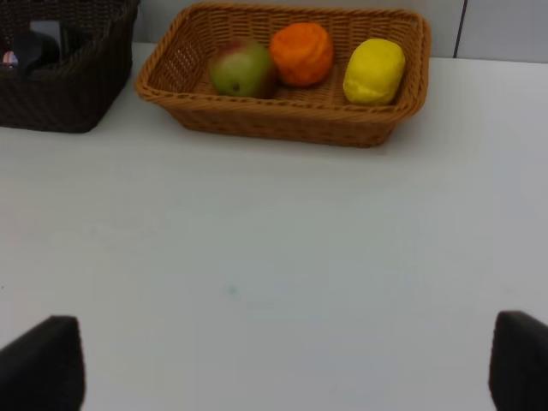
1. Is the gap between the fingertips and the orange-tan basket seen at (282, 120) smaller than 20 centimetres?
no
